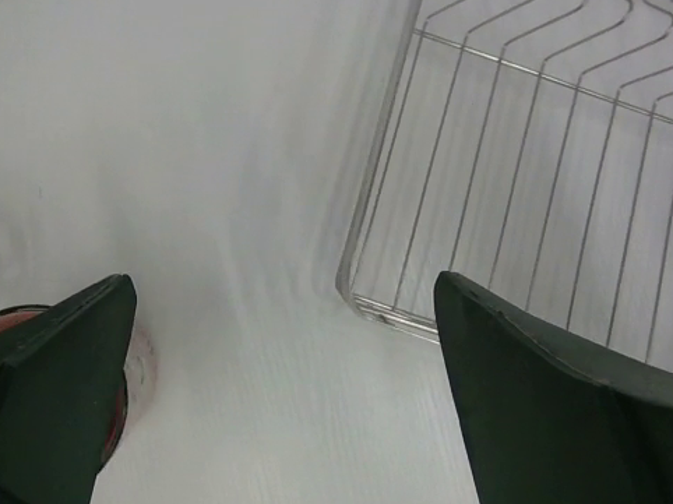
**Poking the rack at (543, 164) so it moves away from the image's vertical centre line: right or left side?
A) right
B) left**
B

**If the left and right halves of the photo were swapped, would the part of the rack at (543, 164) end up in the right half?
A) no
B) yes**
A

